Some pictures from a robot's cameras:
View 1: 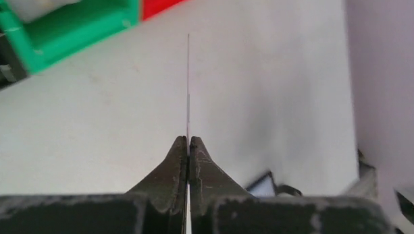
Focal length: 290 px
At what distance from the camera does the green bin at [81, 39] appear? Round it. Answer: I'd say 27 centimetres.
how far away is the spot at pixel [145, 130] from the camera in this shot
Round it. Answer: 37 centimetres, roughly.
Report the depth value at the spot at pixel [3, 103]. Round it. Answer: I'd say 27 centimetres.
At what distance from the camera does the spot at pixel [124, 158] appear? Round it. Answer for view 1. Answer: The depth is 36 centimetres.
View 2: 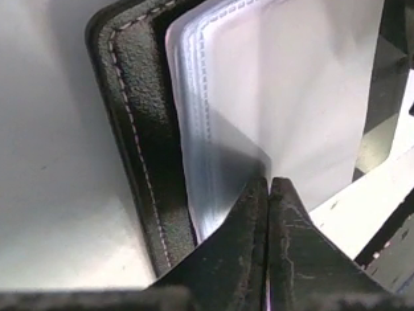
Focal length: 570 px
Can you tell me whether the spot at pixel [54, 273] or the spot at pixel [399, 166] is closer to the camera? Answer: The spot at pixel [54, 273].
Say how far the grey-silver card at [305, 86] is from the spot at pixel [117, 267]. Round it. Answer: They're about 6 centimetres apart.
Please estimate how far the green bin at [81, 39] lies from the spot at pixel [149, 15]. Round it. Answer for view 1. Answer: Around 8 centimetres.
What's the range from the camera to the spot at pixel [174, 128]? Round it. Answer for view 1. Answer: Its depth is about 39 centimetres.
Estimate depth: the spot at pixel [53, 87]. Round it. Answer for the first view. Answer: Its depth is about 30 centimetres.
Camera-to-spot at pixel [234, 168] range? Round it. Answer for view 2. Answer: I'd estimate 14 centimetres.
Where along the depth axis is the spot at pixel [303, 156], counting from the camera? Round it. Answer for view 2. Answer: Depth: 15 centimetres.
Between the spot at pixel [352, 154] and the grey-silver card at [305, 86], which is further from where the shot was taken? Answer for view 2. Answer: That would be the spot at pixel [352, 154].
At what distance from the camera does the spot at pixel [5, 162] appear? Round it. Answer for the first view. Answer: Around 28 centimetres.
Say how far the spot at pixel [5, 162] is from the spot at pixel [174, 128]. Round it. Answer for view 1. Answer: Estimated: 20 centimetres.
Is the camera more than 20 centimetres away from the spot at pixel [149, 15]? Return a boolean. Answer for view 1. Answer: True
